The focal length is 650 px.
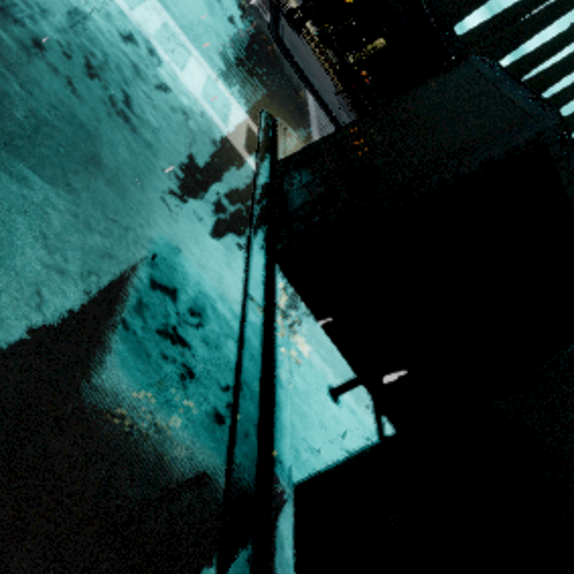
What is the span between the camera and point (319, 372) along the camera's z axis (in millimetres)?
10023

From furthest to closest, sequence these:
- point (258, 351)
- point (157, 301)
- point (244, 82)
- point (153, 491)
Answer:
point (244, 82) > point (258, 351) > point (157, 301) > point (153, 491)

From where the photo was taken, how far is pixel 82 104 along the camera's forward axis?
8967 millimetres

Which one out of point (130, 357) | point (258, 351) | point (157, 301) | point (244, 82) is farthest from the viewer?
point (244, 82)

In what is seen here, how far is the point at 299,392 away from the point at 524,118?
4.93 metres

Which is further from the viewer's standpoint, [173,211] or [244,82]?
[244,82]

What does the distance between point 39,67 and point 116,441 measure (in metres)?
4.97

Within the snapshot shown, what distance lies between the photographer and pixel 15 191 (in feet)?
22.1

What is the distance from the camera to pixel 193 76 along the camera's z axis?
14269mm

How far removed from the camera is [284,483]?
23.8ft

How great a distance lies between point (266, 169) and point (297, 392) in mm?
7235

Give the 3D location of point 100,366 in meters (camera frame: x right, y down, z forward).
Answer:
(-1.58, 0.68, 6.32)

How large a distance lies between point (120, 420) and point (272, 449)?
6.40 feet

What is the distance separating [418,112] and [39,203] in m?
3.94

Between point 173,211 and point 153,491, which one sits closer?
point 153,491

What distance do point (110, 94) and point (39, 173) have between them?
3.14 m

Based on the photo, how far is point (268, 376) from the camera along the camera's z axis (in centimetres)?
862

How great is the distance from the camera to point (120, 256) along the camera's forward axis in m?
7.66

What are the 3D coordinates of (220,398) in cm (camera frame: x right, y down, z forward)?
(-68, 124, 774)

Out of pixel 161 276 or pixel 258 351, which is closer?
pixel 161 276

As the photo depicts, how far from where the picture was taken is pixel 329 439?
8949mm

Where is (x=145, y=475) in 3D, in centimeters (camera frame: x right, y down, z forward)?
(-112, 158, 600)

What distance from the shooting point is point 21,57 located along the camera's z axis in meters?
8.30
